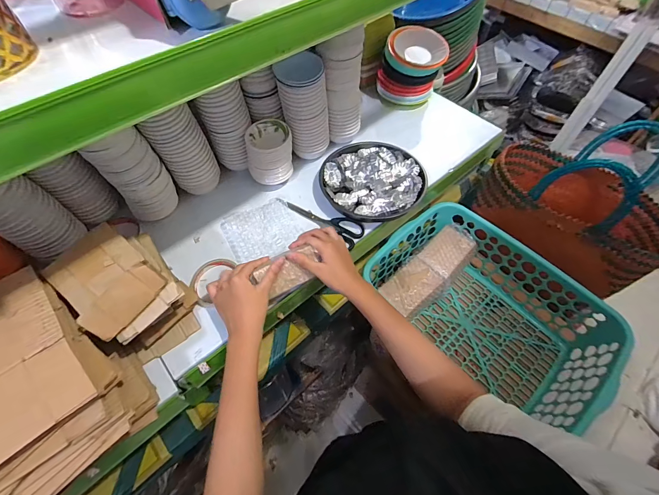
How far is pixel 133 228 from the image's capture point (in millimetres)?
598

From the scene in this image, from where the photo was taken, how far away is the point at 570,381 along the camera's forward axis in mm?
622

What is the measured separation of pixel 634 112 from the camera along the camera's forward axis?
165.9 centimetres

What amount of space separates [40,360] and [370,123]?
0.77 m

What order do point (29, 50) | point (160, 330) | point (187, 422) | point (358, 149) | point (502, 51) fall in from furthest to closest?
point (502, 51), point (358, 149), point (187, 422), point (160, 330), point (29, 50)

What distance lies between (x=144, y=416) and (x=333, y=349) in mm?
558

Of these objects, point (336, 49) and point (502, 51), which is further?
point (502, 51)

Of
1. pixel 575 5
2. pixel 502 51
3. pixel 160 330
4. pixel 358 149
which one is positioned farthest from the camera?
pixel 502 51

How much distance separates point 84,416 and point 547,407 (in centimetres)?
74.4

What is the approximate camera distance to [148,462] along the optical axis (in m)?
0.53

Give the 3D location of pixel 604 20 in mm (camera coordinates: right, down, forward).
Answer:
(1341, -1107, 1557)

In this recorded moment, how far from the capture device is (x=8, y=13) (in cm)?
26.6

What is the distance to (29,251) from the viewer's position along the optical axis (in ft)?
1.72

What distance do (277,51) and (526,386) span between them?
29.87 inches

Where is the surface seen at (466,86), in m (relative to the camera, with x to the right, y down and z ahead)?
(0.506, -0.594, 1.178)

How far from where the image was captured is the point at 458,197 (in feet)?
2.80

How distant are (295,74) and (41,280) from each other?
49.5 centimetres

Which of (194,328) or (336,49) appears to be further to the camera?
(336,49)

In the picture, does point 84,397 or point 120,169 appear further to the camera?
point 120,169

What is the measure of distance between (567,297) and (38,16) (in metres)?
0.94

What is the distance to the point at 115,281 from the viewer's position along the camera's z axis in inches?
15.91

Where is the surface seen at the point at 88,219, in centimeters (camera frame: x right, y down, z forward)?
(-44.3, -5.1, 58.6)

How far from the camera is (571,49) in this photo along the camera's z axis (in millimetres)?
1697
